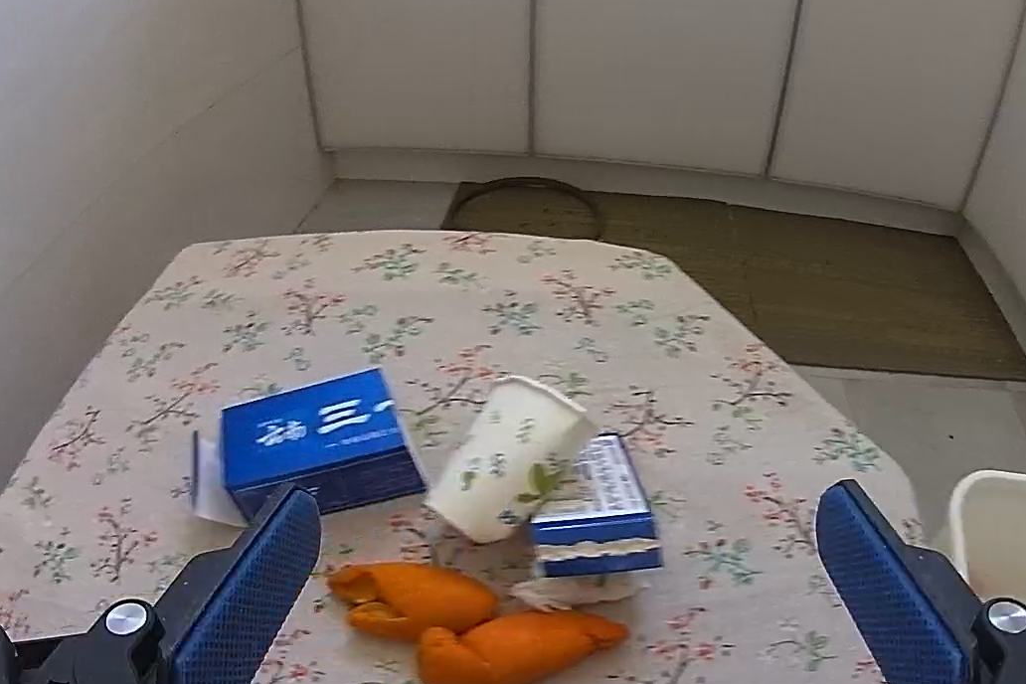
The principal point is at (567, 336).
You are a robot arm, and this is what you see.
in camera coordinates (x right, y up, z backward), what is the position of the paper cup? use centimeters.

(-2.0, -5.3, -29.0)

